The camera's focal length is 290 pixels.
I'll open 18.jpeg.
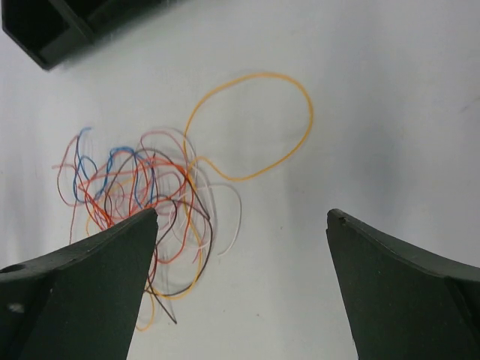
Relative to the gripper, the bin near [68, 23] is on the left.
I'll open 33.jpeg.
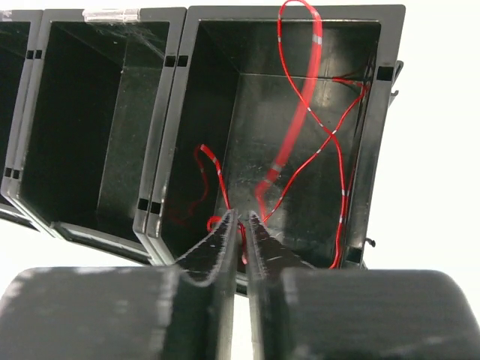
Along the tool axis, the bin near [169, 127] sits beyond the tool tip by 0.055 m.
